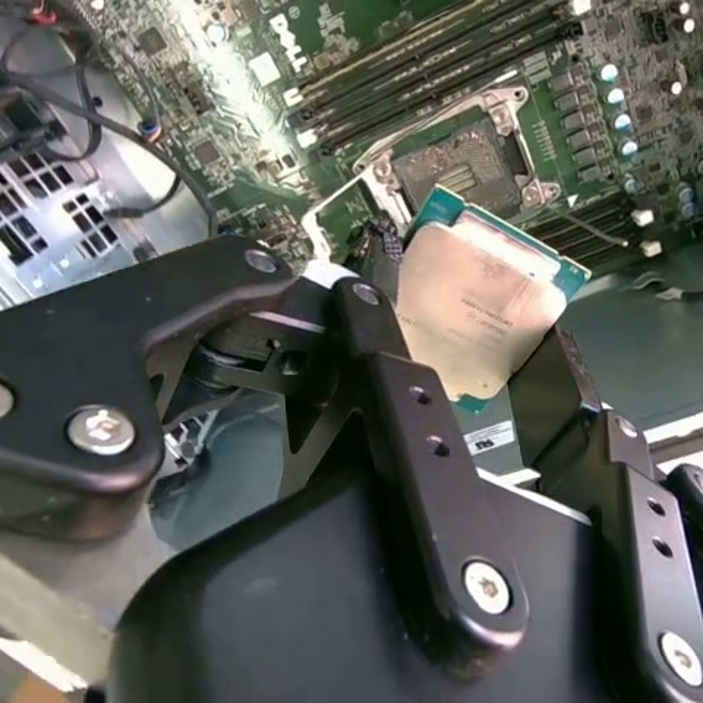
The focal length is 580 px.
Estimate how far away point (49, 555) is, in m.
0.061
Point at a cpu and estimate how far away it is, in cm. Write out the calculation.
Location: (484, 311)
Edges: (399, 264), (537, 344)
Size in the image = sqrt((537 - 399)**2 + (344 - 264)**2) = 160 px
Real size ~ 4.3 cm
Depth = focal length * real size / size in the image = 580 * 4.3 / 160 = 15.6 cm
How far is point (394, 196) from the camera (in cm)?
32.8
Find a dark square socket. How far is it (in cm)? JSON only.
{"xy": [463, 157], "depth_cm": 31.9}
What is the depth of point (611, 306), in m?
0.337
